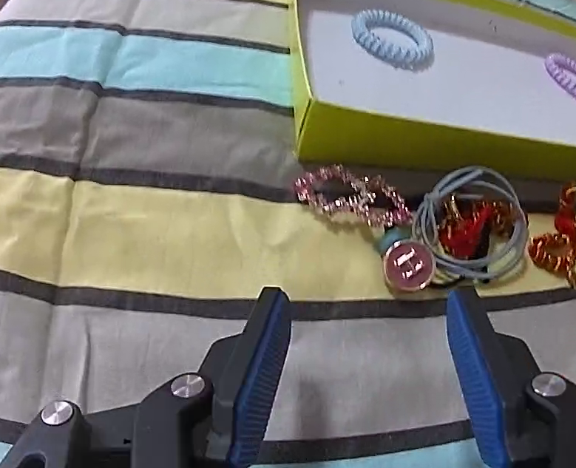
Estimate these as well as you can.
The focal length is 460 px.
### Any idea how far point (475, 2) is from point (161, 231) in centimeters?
27.3

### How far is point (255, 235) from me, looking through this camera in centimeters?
17.8

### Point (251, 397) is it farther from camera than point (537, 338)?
Nope.

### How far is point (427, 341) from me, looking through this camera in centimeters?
16.6

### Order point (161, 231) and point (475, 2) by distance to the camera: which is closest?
point (161, 231)

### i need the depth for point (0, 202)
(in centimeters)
15.7

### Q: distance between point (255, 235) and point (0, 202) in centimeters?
10.7

